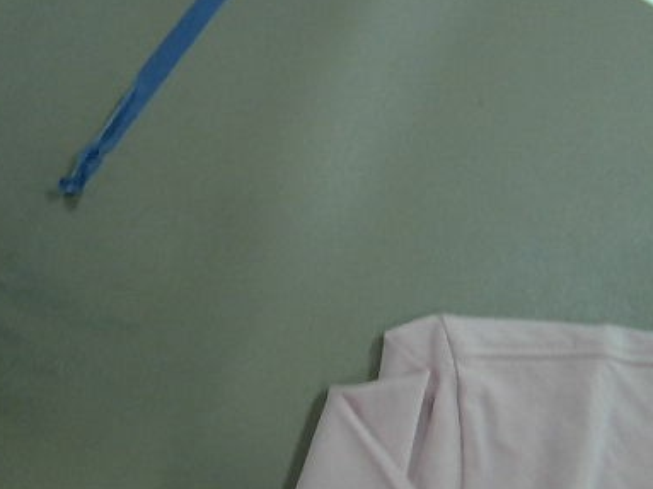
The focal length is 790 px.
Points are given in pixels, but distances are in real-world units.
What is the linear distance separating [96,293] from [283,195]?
0.081 meters

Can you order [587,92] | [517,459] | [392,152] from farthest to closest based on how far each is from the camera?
1. [587,92]
2. [392,152]
3. [517,459]

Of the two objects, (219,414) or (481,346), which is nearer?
(219,414)

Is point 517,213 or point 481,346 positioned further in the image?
point 517,213

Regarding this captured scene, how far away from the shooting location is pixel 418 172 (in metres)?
0.327

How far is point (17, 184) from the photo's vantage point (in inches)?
10.70

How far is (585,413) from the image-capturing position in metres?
0.302

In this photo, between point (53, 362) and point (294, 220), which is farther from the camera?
point (294, 220)

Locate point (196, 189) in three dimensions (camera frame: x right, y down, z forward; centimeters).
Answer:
(-4.8, -2.0, 29.3)

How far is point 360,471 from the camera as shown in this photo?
265 mm

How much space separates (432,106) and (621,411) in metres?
0.144

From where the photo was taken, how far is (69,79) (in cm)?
29.6

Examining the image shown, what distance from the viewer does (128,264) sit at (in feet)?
0.893

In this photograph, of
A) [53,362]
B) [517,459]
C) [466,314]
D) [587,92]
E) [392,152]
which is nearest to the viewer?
[53,362]

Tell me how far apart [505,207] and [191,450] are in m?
0.164

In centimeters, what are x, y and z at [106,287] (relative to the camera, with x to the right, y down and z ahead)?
(-7.5, 1.5, 26.6)

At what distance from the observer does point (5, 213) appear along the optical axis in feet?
0.873

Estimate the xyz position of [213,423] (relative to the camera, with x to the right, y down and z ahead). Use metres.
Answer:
(-0.037, 0.059, 0.258)

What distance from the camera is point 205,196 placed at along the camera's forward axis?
0.292m

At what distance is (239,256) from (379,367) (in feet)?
0.211

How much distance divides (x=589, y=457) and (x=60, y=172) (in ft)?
0.714

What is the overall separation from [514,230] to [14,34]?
211mm

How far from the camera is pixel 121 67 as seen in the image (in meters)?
0.305
